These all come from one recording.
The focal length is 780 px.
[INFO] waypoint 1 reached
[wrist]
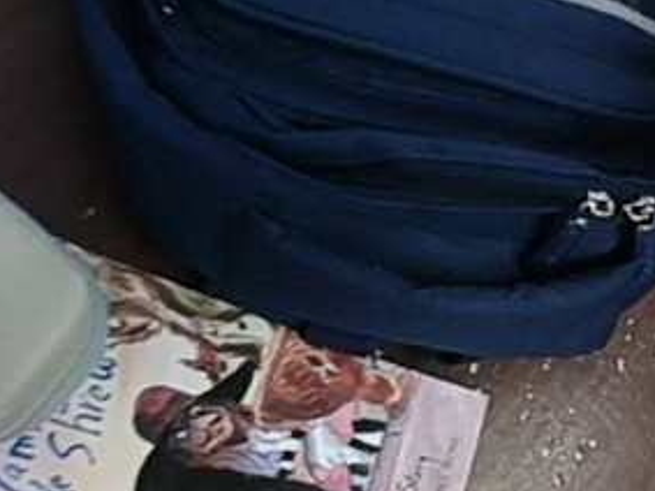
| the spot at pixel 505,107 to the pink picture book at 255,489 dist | 16.6cm |
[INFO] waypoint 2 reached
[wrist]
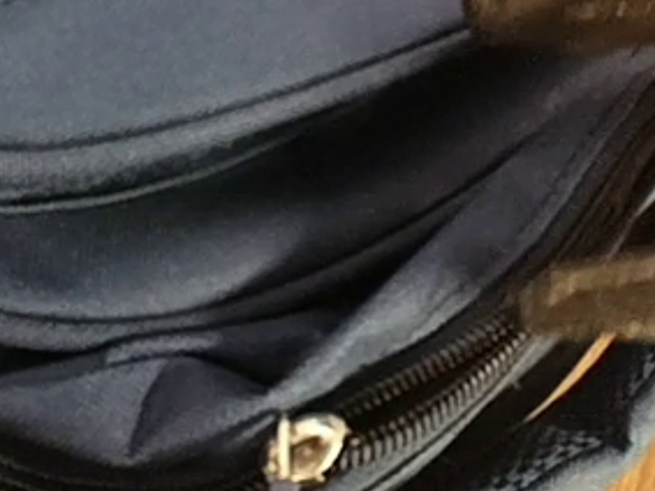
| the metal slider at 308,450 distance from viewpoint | 10.2cm |
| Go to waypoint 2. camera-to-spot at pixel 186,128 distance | 10.5cm |
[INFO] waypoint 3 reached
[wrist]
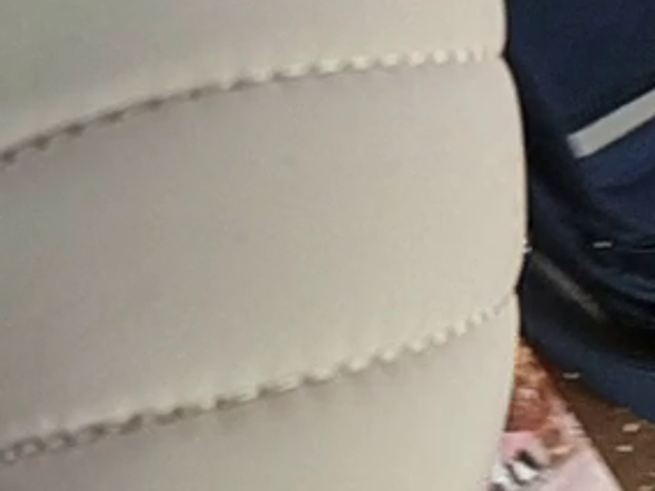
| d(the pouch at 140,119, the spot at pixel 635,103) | 26.0cm |
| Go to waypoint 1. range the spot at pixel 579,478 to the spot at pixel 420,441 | 8.3cm |
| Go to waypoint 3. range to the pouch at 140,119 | 5.6cm |
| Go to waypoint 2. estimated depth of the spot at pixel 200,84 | 10.6cm |
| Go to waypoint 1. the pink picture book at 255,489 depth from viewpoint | 27.0cm |
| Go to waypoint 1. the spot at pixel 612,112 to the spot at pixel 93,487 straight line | 23.9cm |
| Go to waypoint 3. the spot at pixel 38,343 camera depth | 5.4cm |
